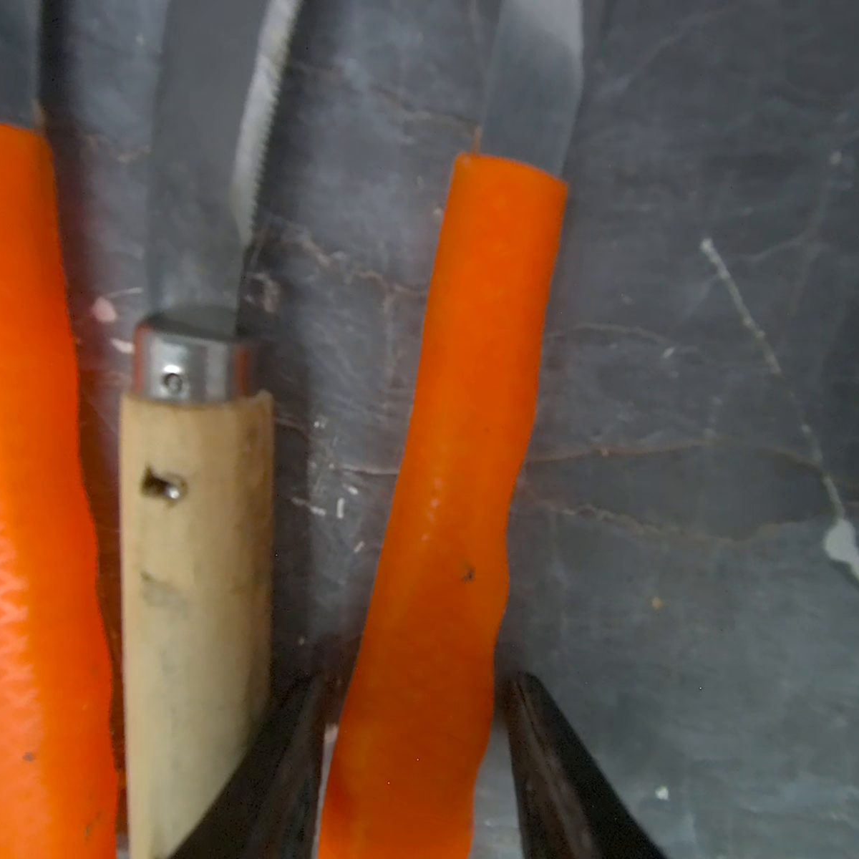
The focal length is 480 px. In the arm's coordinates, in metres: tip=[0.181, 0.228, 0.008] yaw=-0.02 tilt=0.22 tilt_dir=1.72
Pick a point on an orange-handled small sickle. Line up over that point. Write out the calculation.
Orange-handled small sickle: pixel (31, 797)
Going straight down, the gripper lands at: (421, 703)
Offset right in the picture ≈ -0.067 m
Offset up in the picture ≈ -0.006 m
Picture right, in the arm's axes = (cos(yaw), sin(yaw)) = (cos(-0.02), sin(-0.02)) = (1.000, -0.020)
Picture up, in the arm's axes = (-sin(yaw), cos(yaw)) = (0.020, 1.000)
Move = offset right × picture right + offset up × picture up = -0.067 × (1.000, -0.020) + (-0.006) × (0.020, 1.000) = (-0.067, -0.005) m
Goal = tip + move = (0.181, 0.228) + (-0.067, -0.005) = (0.114, 0.223) m
Length of the move = √((-0.067)² + (-0.005)²) = 0.067 m
Lined up already (within 0.02 m)? 0.067 ≥ 0.02, so no
